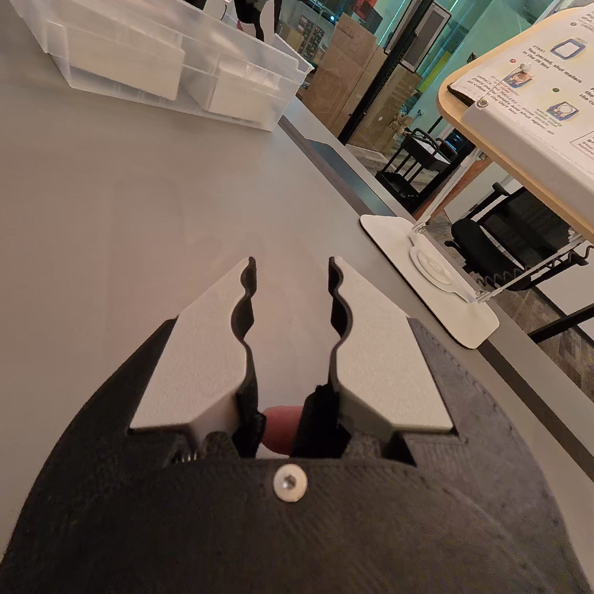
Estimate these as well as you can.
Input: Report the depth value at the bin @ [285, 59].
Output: Roughly 348 millimeters.
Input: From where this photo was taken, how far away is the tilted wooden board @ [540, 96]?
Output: Roughly 310 millimeters.
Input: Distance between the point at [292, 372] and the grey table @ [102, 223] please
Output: Roughly 164 millimeters.
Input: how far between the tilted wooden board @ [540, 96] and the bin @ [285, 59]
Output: Roughly 298 millimeters.
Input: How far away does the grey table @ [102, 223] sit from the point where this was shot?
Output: Roughly 189 millimeters.
